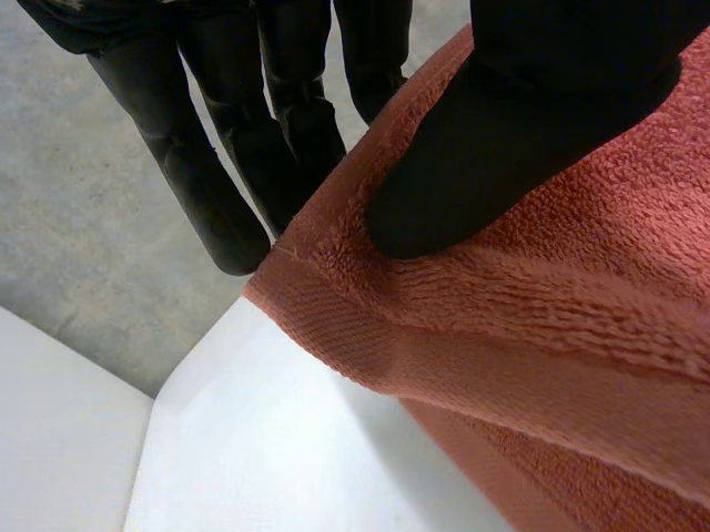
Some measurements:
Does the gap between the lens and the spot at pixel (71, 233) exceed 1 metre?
No

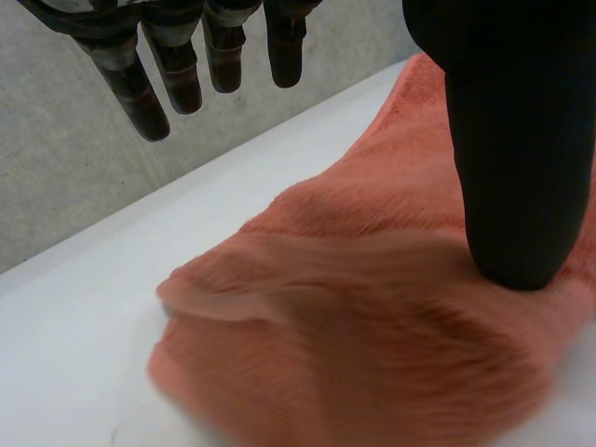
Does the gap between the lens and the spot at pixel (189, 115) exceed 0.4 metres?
Yes

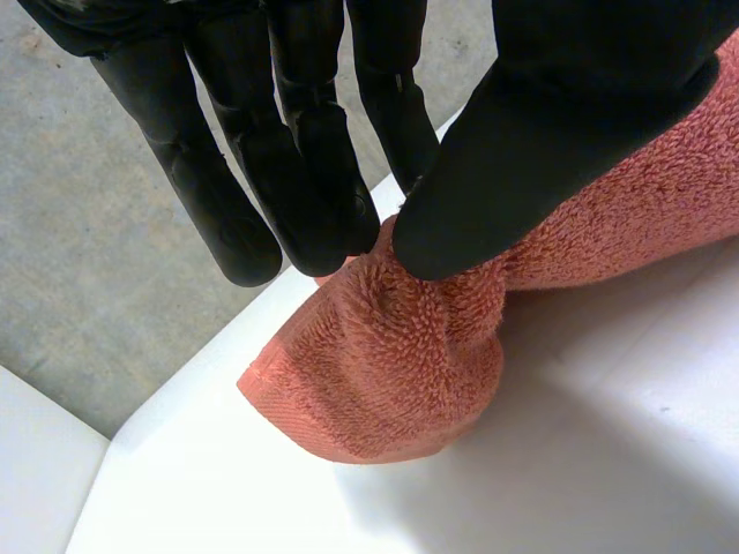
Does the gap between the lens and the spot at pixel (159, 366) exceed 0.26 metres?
Yes

